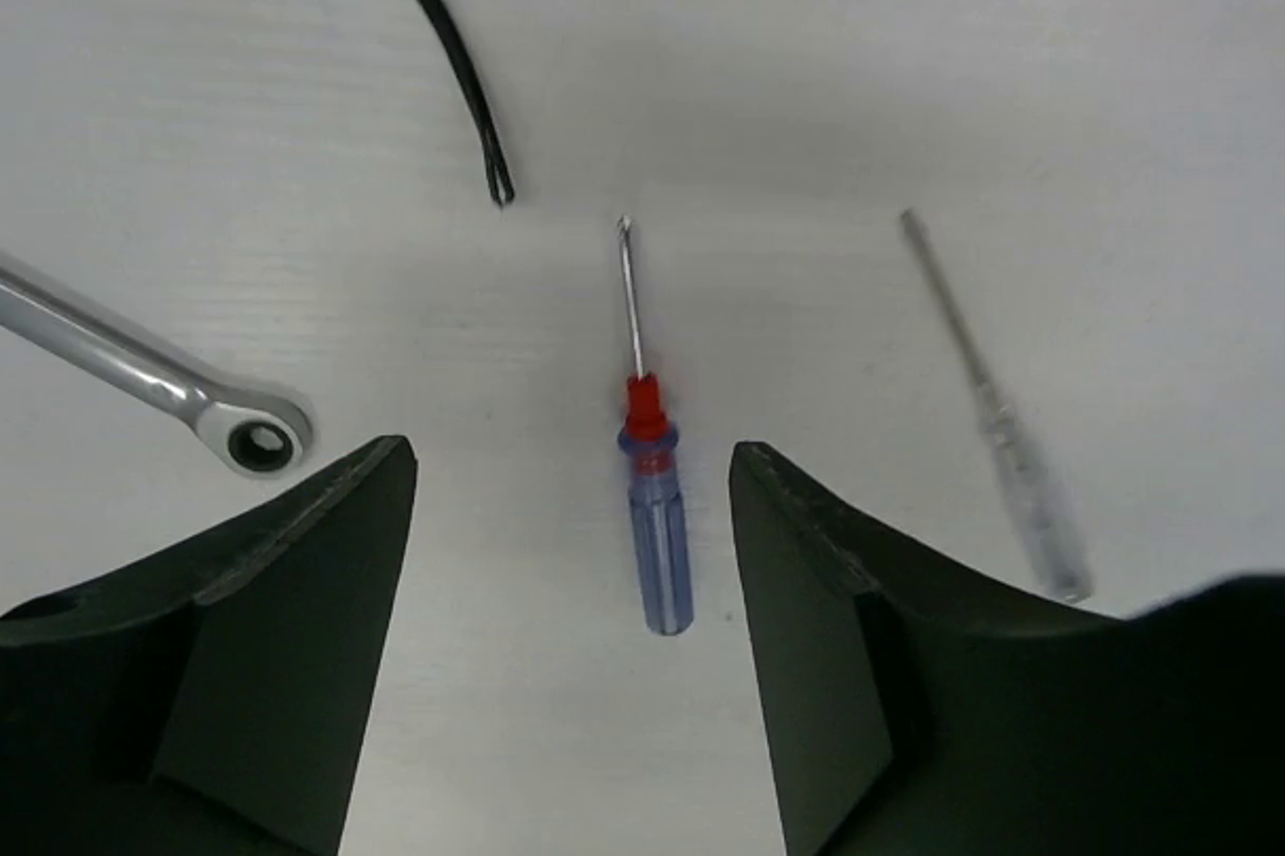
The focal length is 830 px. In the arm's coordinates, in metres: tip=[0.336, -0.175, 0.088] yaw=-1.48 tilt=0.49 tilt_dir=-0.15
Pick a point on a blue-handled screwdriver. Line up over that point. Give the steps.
Blue-handled screwdriver: at (652, 499)
Spot straight below the gripper: (546, 317)
Offset right in the image ≈ 0.028 m
Offset up in the image ≈ -0.054 m
Image right, in the arm's axes = (cos(yaw), sin(yaw)) = (cos(-1.48), sin(-1.48)) = (0.091, -0.996)
Image up, in the arm's axes = (-sin(yaw), cos(yaw)) = (0.996, 0.091)
Move = offset right × image right + offset up × image up = 0.028 × (0.091, -0.996) + (-0.054) × (0.996, 0.091) = (-0.051, -0.033) m
New position = tip + move = (0.336, -0.175) + (-0.051, -0.033) = (0.285, -0.208) m
Distance to move = √((-0.051)² + (-0.033)²) = 0.061 m
Lined up before moving (within 0.02 m)? 0.061 ≥ 0.02, so no
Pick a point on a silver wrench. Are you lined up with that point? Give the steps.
Silver wrench: at (125, 373)
Spot straight below the gripper: (546, 317)
Offset right in the image ≈ -0.108 m
Offset up in the image ≈ -0.011 m
Image right, in the arm's axes = (cos(yaw), sin(yaw)) = (cos(-1.48), sin(-1.48)) = (0.091, -0.996)
Image up, in the arm's axes = (-sin(yaw), cos(yaw)) = (0.996, 0.091)
Move = offset right × image right + offset up × image up = -0.108 × (0.091, -0.996) + (-0.011) × (0.996, 0.091) = (-0.021, 0.107) m
New position = tip + move = (0.336, -0.175) + (-0.021, 0.107) = (0.315, -0.068) m
Distance to move = √((-0.021)² + 0.107²) = 0.109 m
Lined up (within 0.02 m)? 0.109 ≥ 0.02, so no
